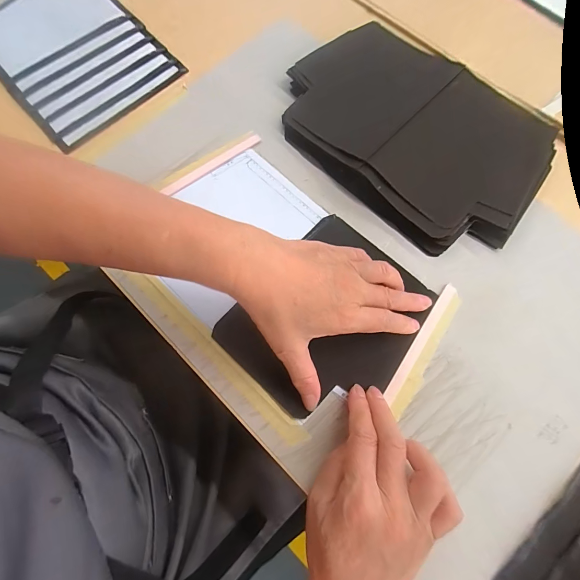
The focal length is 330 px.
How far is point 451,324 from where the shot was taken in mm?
306

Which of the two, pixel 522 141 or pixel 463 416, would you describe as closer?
pixel 463 416

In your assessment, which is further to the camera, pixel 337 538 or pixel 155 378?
pixel 155 378

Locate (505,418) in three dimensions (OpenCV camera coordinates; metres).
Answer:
(0.185, 0.111, 0.282)

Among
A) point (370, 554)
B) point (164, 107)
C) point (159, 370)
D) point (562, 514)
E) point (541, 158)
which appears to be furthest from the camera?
point (159, 370)

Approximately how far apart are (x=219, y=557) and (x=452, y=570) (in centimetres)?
22.0

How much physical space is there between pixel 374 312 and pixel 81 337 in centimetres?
34.5

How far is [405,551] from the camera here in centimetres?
22.1

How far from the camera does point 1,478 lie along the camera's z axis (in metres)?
0.179

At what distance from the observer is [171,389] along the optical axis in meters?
0.436

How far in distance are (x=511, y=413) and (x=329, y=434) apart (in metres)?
0.159

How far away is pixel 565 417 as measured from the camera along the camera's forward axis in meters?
0.284

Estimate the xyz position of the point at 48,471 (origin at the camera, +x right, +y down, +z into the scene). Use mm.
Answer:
(-157, 118, 214)

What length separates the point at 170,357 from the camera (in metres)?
0.437

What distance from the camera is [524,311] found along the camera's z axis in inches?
12.17

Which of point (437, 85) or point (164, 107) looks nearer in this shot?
point (437, 85)

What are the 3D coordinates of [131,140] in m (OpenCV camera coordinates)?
(-0.178, -0.168, 0.368)

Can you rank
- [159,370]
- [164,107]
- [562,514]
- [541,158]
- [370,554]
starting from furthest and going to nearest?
[159,370] > [164,107] > [541,158] > [562,514] > [370,554]

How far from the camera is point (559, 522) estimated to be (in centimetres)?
25.8

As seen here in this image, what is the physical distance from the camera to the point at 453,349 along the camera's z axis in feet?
0.984

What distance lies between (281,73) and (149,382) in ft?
1.363

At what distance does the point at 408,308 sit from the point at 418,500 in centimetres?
14.7

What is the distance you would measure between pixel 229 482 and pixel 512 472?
0.312 metres
